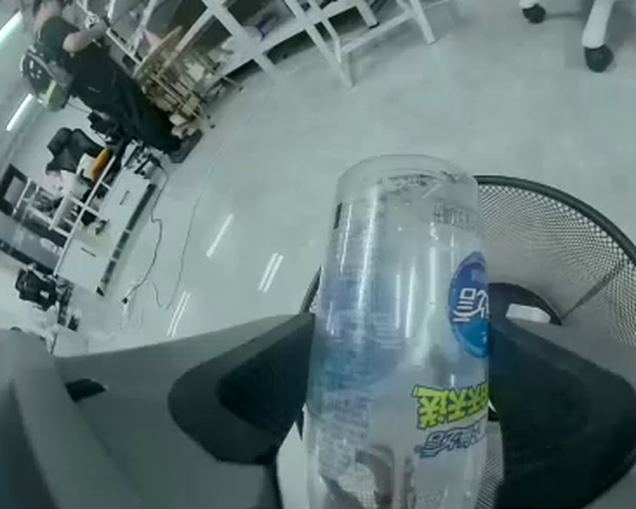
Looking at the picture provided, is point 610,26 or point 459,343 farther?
point 610,26

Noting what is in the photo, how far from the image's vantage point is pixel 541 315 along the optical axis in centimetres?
22.9

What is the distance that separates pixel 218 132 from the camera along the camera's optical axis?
5.389ft

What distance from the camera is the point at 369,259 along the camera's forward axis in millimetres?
83

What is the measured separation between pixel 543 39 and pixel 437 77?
0.328 m

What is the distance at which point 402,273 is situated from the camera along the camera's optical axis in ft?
0.257

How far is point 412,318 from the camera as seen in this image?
7.5 centimetres

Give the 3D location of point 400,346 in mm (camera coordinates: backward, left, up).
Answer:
(-75, -23, -28)

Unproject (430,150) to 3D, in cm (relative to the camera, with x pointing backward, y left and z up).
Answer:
(-50.4, -23.9, 22.5)

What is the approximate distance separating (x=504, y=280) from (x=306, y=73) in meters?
1.328

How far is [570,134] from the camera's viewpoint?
29.6cm

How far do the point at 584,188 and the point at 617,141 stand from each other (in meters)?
0.126

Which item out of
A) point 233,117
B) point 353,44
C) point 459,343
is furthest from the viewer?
point 233,117

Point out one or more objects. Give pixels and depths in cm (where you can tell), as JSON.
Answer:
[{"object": "bin", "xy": [614, 259], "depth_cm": 9.1}, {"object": "clear plastic bottle", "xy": [398, 337]}]

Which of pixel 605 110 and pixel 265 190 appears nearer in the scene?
pixel 605 110

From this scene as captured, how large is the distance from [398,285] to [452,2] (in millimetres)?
1292

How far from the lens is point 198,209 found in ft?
4.040

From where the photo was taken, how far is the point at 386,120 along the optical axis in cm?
63.5
